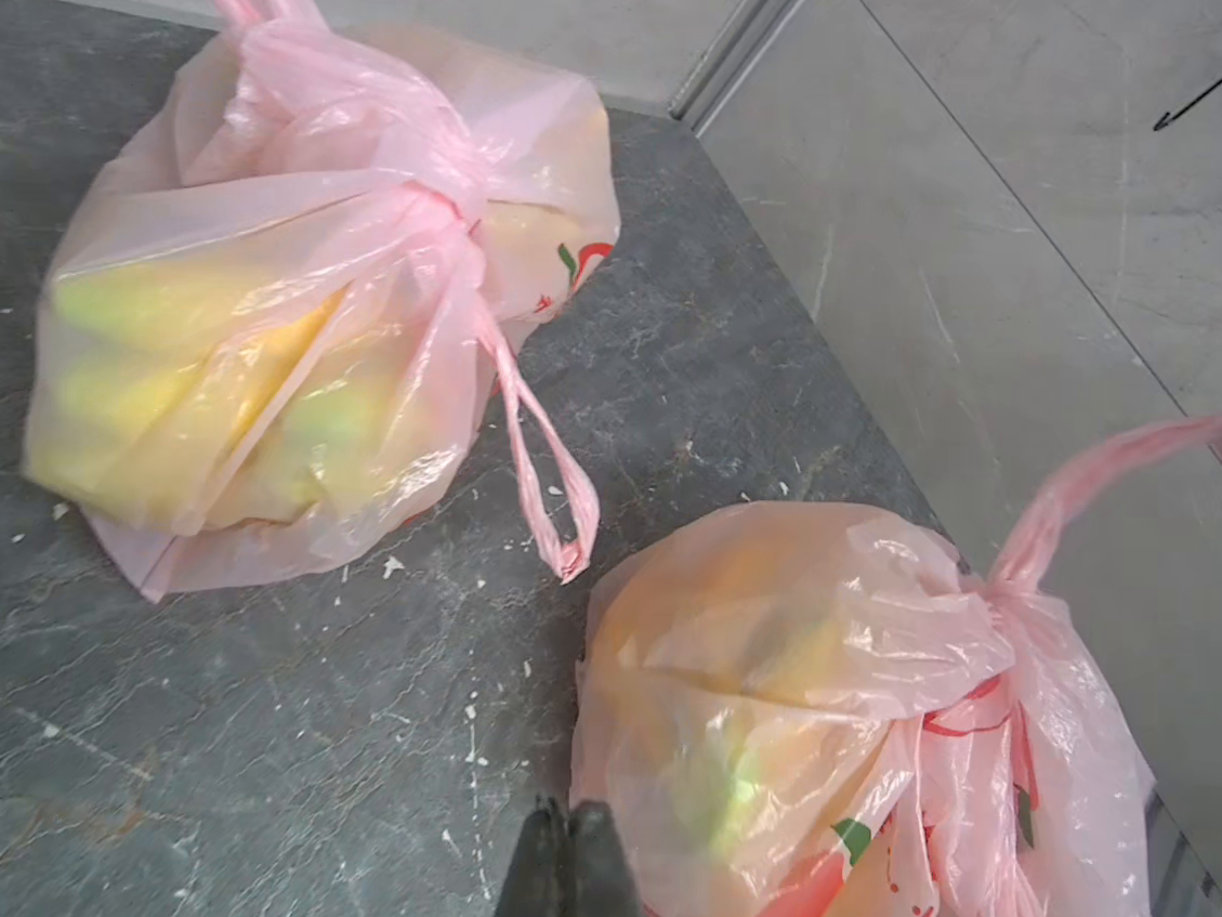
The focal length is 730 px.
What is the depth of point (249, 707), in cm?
28.3
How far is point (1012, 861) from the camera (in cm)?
26.0
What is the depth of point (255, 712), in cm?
28.3
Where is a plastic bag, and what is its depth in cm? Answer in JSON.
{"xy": [356, 210], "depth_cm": 24.5}
